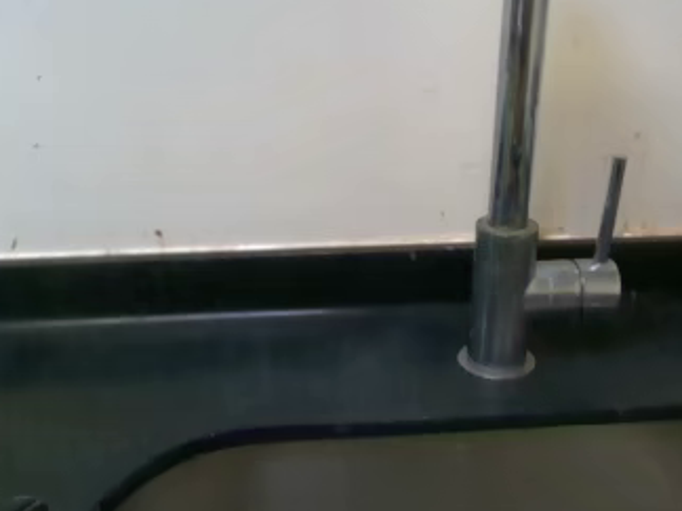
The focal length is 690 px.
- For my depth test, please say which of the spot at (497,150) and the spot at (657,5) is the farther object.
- The spot at (657,5)
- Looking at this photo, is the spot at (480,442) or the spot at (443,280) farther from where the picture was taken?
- The spot at (443,280)
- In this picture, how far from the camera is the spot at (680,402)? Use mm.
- 383 mm
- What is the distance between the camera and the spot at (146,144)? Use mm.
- 470 mm
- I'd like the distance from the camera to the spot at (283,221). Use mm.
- 493 mm
